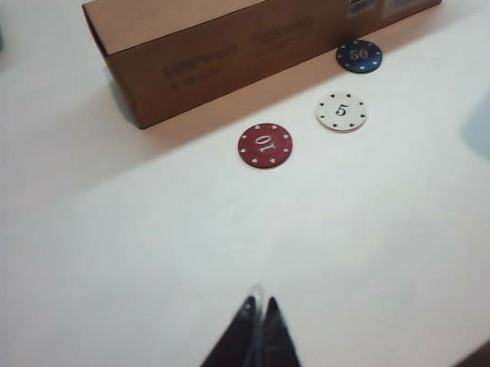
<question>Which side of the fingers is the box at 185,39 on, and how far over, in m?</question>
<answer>Left 0.067 metres</answer>
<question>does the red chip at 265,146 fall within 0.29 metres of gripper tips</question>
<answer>Yep</answer>
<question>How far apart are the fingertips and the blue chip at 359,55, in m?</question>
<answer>0.281 metres</answer>
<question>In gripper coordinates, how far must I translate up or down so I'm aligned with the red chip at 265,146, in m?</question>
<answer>Down 0.061 metres</answer>
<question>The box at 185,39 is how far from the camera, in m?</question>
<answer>0.271 metres</answer>
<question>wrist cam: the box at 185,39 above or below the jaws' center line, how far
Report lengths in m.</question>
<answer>Up 0.009 metres</answer>
